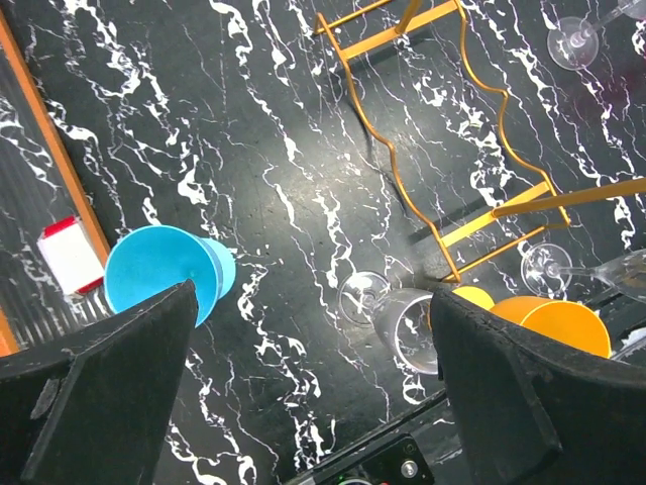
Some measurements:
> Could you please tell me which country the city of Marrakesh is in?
Marrakesh is in Morocco.
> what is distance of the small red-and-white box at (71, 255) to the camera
17 inches
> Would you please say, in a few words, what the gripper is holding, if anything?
Nothing is held between the jaws.
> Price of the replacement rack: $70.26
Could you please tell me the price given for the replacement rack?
The replacement rack is priced at $70.26.
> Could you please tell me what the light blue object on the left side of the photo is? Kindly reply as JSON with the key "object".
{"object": "cup"}
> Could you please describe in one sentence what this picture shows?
A gripper's dark jaws are seen from above over a black marbled surface with white veins, on which there are plastic cups, stemmed glasses, a yellow-orange metal rack and a small red-and-white item.
